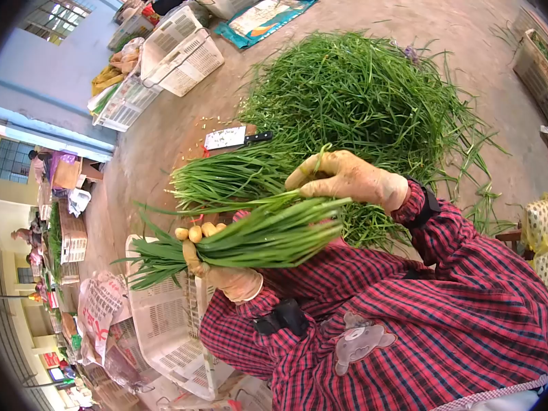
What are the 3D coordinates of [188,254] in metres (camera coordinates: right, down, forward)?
(-0.134, 0.076, 0.305)

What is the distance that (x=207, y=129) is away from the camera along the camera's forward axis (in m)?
0.76

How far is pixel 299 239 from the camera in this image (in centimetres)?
30.6

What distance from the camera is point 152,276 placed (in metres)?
0.33

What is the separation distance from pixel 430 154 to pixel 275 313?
802 mm

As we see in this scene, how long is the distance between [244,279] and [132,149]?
5.545 feet

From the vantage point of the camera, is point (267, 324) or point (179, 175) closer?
point (267, 324)

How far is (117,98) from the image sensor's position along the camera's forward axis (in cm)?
114.8

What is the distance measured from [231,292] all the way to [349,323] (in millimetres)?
201

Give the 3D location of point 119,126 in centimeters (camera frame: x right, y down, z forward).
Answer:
(-139.3, -69.3, 140.8)

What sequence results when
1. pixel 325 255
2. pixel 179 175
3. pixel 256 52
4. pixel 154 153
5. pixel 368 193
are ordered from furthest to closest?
pixel 154 153 > pixel 256 52 > pixel 179 175 > pixel 325 255 > pixel 368 193

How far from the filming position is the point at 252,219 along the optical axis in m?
0.29

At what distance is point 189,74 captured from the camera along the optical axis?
1092 millimetres

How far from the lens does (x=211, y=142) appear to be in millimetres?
733

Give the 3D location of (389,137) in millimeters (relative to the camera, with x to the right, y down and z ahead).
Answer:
(413, -244, 648)

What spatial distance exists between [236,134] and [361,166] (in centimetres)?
52.5

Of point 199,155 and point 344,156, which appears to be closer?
point 344,156

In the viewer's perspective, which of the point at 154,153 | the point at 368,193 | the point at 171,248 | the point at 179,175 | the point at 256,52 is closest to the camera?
the point at 368,193

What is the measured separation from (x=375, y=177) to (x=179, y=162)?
763 mm

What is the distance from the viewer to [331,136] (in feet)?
2.40

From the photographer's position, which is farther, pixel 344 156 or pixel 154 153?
pixel 154 153

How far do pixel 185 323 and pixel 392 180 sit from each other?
4.266 feet

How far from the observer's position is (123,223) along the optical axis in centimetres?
141.8
